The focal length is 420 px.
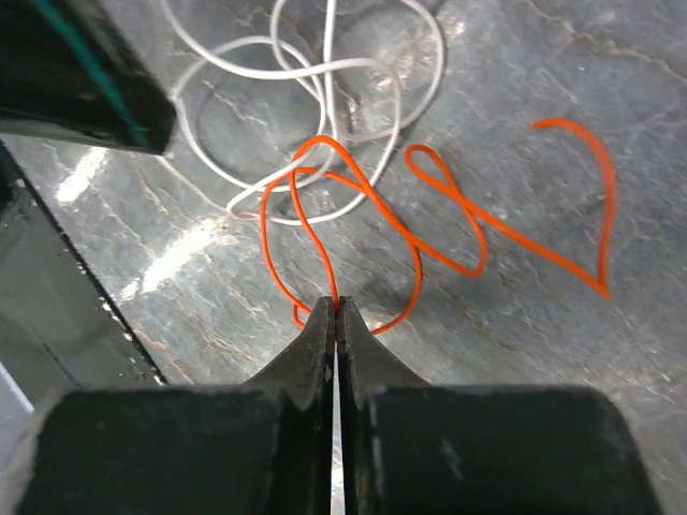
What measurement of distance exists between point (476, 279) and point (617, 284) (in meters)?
0.041

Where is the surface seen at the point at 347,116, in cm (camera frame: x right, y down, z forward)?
(0.2, -4.7, 14.0)

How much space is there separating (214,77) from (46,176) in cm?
11.3

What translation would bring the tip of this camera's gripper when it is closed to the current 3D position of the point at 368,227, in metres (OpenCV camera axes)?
(0.012, -0.029, 0.000)

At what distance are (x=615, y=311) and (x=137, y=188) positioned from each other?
0.189 metres

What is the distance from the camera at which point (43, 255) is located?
22.0 centimetres

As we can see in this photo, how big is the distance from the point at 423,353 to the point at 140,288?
0.138 meters

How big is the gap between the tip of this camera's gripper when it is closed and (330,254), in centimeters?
2.1

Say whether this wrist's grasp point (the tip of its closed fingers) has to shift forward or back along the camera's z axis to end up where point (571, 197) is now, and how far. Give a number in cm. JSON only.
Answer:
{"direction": "back", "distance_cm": 2.7}

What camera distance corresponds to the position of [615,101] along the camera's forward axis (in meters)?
0.112

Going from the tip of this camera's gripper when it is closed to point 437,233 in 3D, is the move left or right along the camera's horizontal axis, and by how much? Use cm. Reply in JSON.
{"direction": "right", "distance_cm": 3.4}

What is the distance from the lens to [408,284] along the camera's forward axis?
0.150 m

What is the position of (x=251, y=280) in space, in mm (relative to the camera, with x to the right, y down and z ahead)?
(-38, 9, 176)

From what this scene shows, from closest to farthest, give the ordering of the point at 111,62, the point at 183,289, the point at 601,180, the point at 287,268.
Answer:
the point at 111,62, the point at 601,180, the point at 287,268, the point at 183,289

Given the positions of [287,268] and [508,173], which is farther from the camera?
[287,268]

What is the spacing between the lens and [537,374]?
0.143m

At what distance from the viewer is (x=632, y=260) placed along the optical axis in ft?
0.399

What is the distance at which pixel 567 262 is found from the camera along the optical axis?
12.8 cm

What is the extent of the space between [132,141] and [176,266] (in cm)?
10.1

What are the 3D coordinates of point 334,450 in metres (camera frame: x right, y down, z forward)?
(-0.001, 0.034, 0.073)

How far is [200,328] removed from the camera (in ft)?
0.641

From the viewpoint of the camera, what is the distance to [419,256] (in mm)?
146

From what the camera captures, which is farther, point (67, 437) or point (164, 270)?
point (164, 270)

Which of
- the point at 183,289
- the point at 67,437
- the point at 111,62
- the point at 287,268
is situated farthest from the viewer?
the point at 183,289

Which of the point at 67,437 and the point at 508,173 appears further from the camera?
the point at 508,173

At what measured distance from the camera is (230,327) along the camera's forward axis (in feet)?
0.618

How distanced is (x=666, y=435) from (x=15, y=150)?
0.297m
